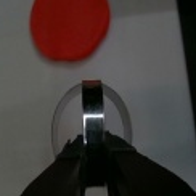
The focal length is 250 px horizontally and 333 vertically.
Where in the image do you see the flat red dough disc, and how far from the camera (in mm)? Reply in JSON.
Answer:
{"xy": [71, 15], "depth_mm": 252}

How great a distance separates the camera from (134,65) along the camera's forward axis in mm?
252

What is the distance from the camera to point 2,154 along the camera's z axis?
0.246 meters

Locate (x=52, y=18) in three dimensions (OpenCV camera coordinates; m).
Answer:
(-0.046, -0.060, 0.253)

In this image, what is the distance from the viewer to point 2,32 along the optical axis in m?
0.264

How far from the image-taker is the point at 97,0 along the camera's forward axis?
25.4 cm

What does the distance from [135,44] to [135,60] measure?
0.012 m

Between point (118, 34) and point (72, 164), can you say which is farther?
point (118, 34)

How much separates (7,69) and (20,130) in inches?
1.99

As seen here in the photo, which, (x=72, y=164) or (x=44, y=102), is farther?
(x=44, y=102)

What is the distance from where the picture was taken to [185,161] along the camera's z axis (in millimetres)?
238

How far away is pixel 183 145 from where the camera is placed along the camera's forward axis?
240 millimetres

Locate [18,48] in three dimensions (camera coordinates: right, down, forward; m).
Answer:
(-0.084, -0.038, 0.260)

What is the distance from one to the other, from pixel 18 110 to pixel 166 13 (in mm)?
165

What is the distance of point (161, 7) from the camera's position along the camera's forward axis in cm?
26.0

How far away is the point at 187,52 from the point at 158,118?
57 mm

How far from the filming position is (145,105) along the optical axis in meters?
0.246

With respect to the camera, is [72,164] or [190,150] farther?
[190,150]

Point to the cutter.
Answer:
(93,113)
